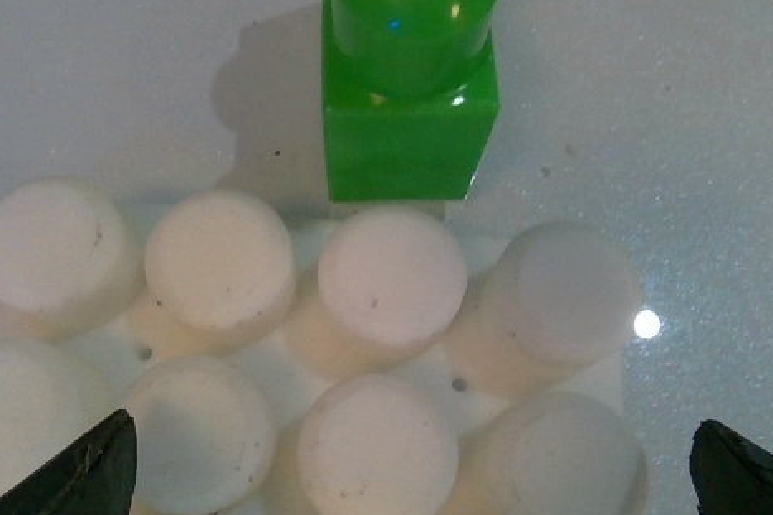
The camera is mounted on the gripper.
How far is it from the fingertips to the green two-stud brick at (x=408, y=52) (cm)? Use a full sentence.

From the fingertips, the distance to the green two-stud brick at (x=408, y=52) comes to 6 centimeters.

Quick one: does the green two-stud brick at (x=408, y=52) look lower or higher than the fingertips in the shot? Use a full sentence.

In the shot, the green two-stud brick at (x=408, y=52) appears higher than the fingertips.

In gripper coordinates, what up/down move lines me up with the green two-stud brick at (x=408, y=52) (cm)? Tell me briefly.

Go 5 centimeters up.

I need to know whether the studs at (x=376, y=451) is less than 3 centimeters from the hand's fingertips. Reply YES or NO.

YES

